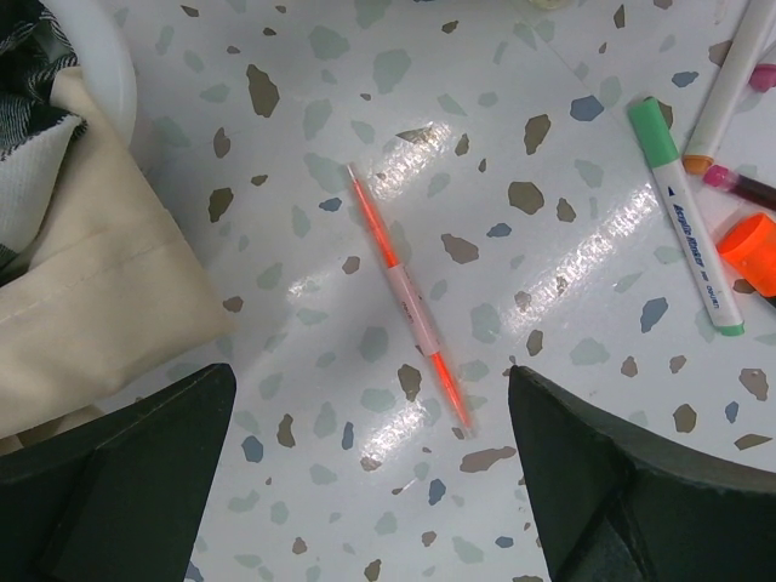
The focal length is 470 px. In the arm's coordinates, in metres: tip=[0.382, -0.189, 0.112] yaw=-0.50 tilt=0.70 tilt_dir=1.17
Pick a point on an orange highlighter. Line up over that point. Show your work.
Orange highlighter: pixel (403, 285)
Where the gripper would land: (392, 315)
Gap right in the image ~ 0.006 m
Gap up in the image ~ 0.016 m
Image right, in the arm's axes = (cos(yaw), sin(yaw)) = (cos(-0.50), sin(-0.50)) = (0.878, -0.479)
Image up, in the arm's axes = (-sin(yaw), cos(yaw)) = (0.479, 0.878)
Move = gap right * image right + gap up * image up = 0.006 * (0.878, -0.479) + 0.016 * (0.479, 0.878) = (0.013, 0.011) m
Goal = tip + move = (0.382, -0.189) + (0.013, 0.011) = (0.395, -0.178) m
Length of the move = sqrt(0.013**2 + 0.011**2) = 0.017 m
Already lined up (within 0.02 m)? 0.017 < 0.02, so yes
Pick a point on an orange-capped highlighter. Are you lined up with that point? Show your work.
Orange-capped highlighter: pixel (747, 247)
Where the gripper would land: (392, 315)
Gap right in the image ~ 0.166 m
Gap up in the image ~ 0.037 m
Image right, in the arm's axes = (cos(yaw), sin(yaw)) = (cos(-0.50), sin(-0.50)) = (0.878, -0.479)
Image up, in the arm's axes = (-sin(yaw), cos(yaw)) = (0.479, 0.878)
Move = gap right * image right + gap up * image up = 0.166 * (0.878, -0.479) + 0.037 * (0.479, 0.878) = (0.163, -0.047) m
Goal = tip + move = (0.382, -0.189) + (0.163, -0.047) = (0.545, -0.236) m
Length of the move = sqrt(0.163**2 + (-0.047)**2) = 0.170 m
Lined up (within 0.02 m)? 0.170 >= 0.02, so no
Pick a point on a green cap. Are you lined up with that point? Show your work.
Green cap: pixel (645, 115)
Where the gripper would land: (392, 315)
Gap right in the image ~ 0.118 m
Gap up in the image ~ 0.099 m
Image right, in the arm's axes = (cos(yaw), sin(yaw)) = (cos(-0.50), sin(-0.50)) = (0.878, -0.479)
Image up, in the arm's axes = (-sin(yaw), cos(yaw)) = (0.479, 0.878)
Move = gap right * image right + gap up * image up = 0.118 * (0.878, -0.479) + 0.099 * (0.479, 0.878) = (0.151, 0.030) m
Goal = tip + move = (0.382, -0.189) + (0.151, 0.030) = (0.533, -0.159) m
Length of the move = sqrt(0.151**2 + 0.030**2) = 0.154 m
Lined up (within 0.02 m)? 0.154 >= 0.02, so no
